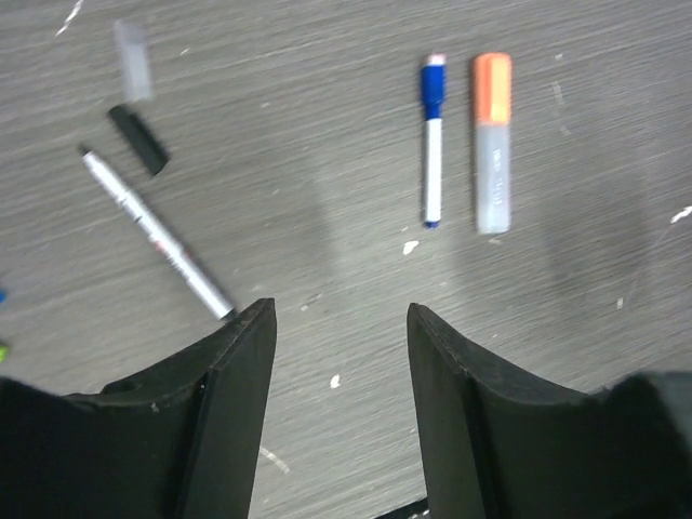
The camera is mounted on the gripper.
Operator: How far is the short black cap at (128,123) from my fingertips? Use a full sentence.
Robot: Measured at the fingertips, my distance to the short black cap at (128,123) is 0.178 m.
Operator: Quick check: fingertips to the blue pen cap at (436,64), along the approach axis, how far? Use a full sentence.
Robot: The axial distance from the jaws to the blue pen cap at (436,64) is 0.184 m.
Operator: Sideways distance, fingertips to the blue pen cap at (436,64)? Use a full sentence.
Robot: The left/right displacement of the blue pen cap at (436,64) relative to the tool tip is 0.058 m to the right.
